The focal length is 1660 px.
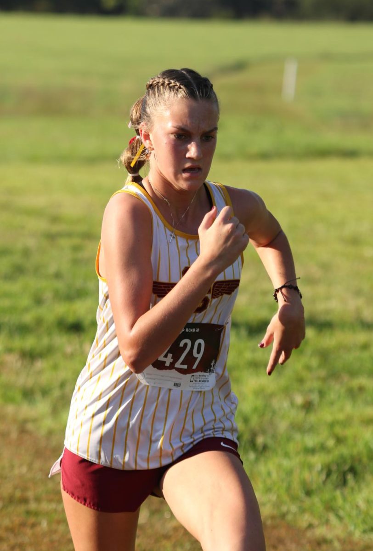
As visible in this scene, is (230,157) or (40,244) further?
(230,157)

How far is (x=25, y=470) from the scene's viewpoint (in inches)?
380

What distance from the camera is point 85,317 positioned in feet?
47.3

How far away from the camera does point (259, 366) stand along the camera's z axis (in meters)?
12.5

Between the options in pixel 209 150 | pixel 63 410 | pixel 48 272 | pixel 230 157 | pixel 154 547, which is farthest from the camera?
pixel 230 157

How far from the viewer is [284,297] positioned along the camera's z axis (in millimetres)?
6301

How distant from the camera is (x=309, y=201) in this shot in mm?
28406

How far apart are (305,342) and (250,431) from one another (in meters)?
3.24

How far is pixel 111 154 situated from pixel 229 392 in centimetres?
3610

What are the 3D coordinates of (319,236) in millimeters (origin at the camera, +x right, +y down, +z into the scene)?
(1781, -522, 22312)

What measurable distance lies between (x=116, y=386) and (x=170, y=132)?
0.92m

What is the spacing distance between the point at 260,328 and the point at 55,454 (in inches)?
173

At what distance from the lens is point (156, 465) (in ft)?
18.2

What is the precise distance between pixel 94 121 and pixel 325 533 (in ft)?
164

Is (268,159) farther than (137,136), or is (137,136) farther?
(268,159)

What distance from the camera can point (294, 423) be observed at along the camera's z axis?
417 inches

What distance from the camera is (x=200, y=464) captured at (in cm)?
537

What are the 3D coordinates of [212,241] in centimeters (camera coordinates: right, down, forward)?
(8, -10, 474)

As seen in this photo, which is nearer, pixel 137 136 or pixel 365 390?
pixel 137 136

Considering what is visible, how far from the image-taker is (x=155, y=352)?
4820 mm

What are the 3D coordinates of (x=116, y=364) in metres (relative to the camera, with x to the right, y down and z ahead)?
(-0.23, 0.30, 5.55)

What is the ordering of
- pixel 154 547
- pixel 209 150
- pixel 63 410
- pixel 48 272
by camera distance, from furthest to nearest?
1. pixel 48 272
2. pixel 63 410
3. pixel 154 547
4. pixel 209 150

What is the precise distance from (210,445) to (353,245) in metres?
16.1
